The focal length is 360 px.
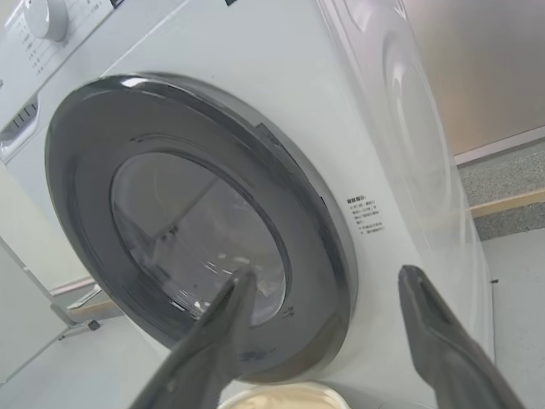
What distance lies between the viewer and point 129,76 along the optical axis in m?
0.421

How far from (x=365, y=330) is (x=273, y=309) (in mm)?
138

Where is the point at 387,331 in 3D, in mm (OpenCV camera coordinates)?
(152, 170, 453)

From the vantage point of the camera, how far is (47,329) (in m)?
2.004

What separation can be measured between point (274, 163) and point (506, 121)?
111.2 cm

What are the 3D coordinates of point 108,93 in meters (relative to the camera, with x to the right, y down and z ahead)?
(-0.181, -0.123, 0.434)

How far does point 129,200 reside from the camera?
59.4 cm

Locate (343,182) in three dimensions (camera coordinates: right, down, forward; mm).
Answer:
(76, -23, 383)

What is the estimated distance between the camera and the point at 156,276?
655 mm

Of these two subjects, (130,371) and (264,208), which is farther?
(130,371)

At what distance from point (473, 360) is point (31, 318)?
2.339 metres

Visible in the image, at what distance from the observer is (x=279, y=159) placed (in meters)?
0.364

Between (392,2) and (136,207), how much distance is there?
20.76 inches

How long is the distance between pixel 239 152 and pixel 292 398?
43.6cm

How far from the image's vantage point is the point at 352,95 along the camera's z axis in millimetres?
341

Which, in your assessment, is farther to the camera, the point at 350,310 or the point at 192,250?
the point at 192,250

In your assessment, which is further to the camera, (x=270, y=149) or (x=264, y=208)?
(x=264, y=208)

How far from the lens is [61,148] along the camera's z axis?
53.0 cm

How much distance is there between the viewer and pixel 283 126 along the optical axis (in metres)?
0.386

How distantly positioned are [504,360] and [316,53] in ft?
2.176

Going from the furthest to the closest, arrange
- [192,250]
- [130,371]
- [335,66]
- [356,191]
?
[130,371], [192,250], [356,191], [335,66]

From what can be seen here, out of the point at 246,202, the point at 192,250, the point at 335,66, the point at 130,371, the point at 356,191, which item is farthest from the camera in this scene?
the point at 130,371

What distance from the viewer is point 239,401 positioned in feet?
2.025
